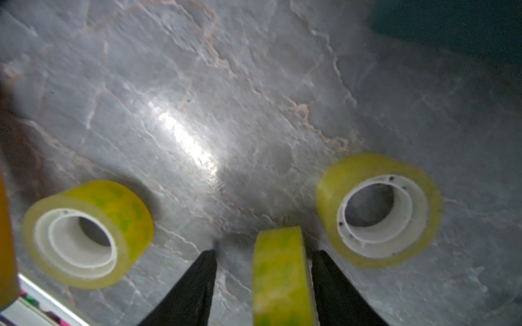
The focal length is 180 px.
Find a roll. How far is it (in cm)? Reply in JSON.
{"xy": [87, 262], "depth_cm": 8.8}
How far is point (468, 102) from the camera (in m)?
0.08
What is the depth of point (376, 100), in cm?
7.9
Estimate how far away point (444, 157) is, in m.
0.09
